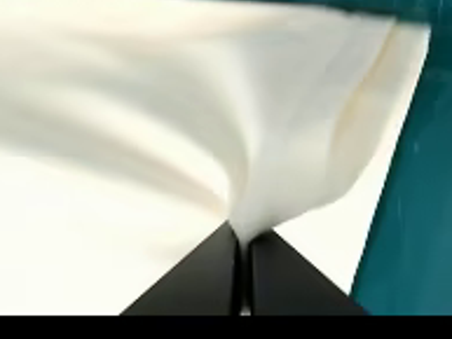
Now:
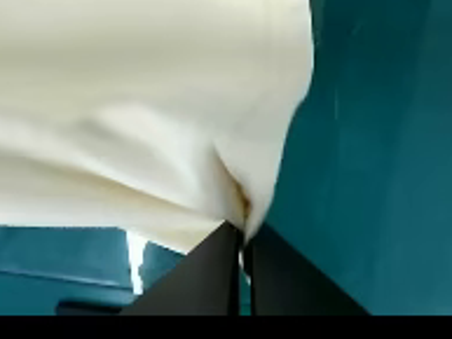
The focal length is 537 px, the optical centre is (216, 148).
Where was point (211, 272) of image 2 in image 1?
on the gripper
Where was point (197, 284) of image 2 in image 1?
on the gripper
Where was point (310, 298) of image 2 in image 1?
on the gripper
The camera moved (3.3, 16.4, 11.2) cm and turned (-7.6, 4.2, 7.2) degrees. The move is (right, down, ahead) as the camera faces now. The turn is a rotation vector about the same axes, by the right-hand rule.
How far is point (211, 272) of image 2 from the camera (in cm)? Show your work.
Match in image 1: it moves with the camera, so can't triangulate
Estimated depth: about 12.5 cm
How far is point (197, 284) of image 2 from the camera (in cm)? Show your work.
Match in image 1: it moves with the camera, so can't triangulate
Estimated depth: about 11.9 cm
